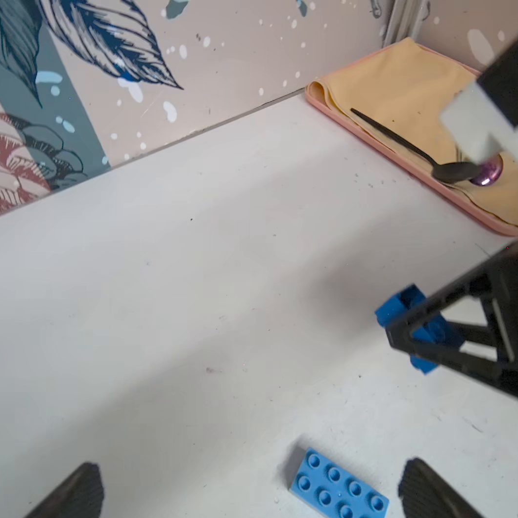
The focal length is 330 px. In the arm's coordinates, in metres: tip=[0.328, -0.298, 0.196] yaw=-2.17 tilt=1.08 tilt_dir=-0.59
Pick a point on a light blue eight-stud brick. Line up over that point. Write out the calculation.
Light blue eight-stud brick: at (339, 496)
Where the gripper would land: (251, 511)
Offset right in the picture: about 0.062 m
Offset up in the picture: about 0.008 m
Picture right, in the arm's axes = (cos(yaw), sin(yaw)) = (cos(-2.17), sin(-2.17)) = (-0.564, -0.826)
Picture up, in the arm's axes = (-sin(yaw), cos(yaw)) = (0.826, -0.564)
Move = offset right * picture right + offset up * picture up = 0.062 * (-0.564, -0.826) + 0.008 * (0.826, -0.564) = (-0.028, -0.056) m
Goal = tip + move = (0.328, -0.298) + (-0.028, -0.056) = (0.300, -0.354) m
Length of the move = sqrt((-0.028)^2 + (-0.056)^2) = 0.063 m
Lined up already (within 0.02 m)? 0.063 >= 0.02, so no
